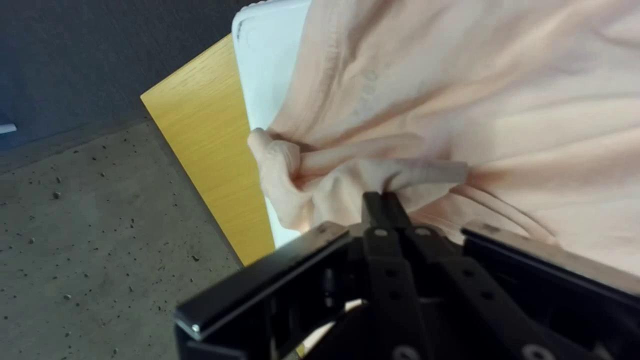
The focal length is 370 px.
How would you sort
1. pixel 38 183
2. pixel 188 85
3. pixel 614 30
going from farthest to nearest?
pixel 188 85 → pixel 38 183 → pixel 614 30

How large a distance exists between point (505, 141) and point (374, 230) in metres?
0.104

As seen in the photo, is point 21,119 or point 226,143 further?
point 21,119

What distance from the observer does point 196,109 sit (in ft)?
1.466

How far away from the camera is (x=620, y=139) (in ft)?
0.574

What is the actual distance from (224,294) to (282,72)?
16.1cm

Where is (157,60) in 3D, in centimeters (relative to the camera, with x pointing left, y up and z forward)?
(58.8, 43.7, 133.6)

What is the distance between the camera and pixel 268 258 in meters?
0.111

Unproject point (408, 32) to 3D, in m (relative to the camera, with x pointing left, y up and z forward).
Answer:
(-0.046, 0.077, 0.190)

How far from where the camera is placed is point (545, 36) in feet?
0.557

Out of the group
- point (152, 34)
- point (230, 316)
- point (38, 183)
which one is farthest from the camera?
point (152, 34)

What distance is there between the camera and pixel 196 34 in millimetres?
1241

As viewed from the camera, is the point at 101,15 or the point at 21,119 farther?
the point at 21,119

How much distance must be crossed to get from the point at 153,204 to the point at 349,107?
32.0 centimetres

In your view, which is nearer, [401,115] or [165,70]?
[401,115]

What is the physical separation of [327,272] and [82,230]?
0.342m

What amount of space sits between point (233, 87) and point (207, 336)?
0.374 meters

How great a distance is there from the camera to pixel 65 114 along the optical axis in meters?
1.617

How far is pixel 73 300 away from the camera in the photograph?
33.3cm

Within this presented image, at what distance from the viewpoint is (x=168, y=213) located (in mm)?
453

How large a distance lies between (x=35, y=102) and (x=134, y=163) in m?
1.643

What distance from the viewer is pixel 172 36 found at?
127.5 centimetres

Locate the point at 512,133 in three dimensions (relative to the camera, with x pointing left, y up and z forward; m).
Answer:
(-0.099, 0.024, 0.188)
